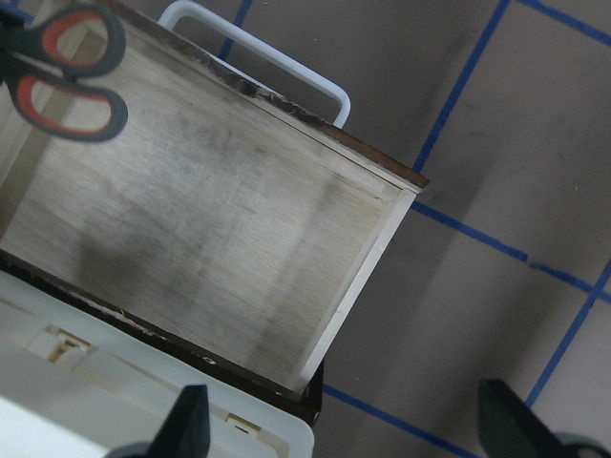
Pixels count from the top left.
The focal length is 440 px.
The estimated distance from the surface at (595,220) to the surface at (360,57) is 30.5 centimeters.
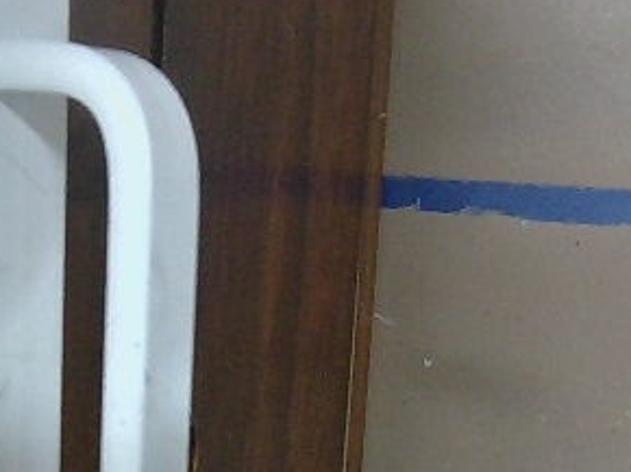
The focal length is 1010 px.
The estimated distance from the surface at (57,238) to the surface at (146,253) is 3.2 centimeters.
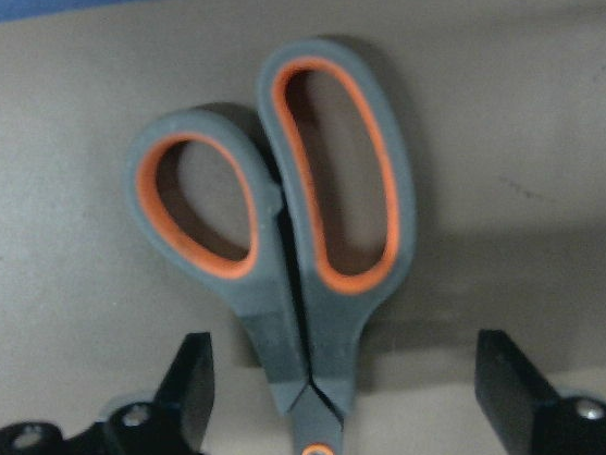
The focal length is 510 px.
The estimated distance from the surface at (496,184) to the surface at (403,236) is 3.3 centimeters.
